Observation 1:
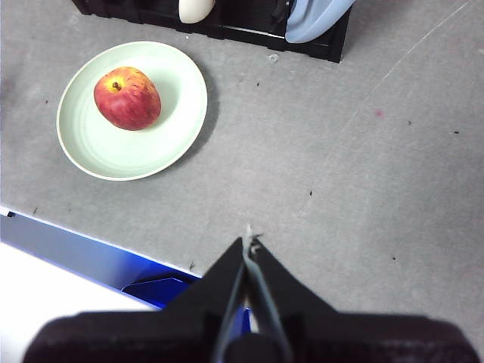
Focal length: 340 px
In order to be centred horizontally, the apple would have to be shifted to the right.
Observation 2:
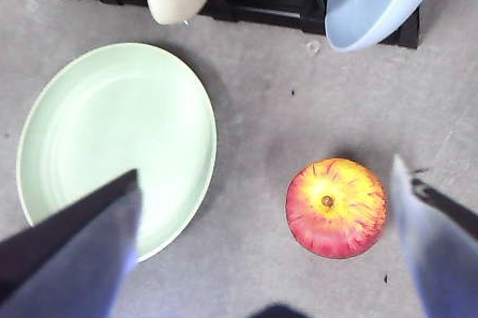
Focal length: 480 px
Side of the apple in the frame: right.
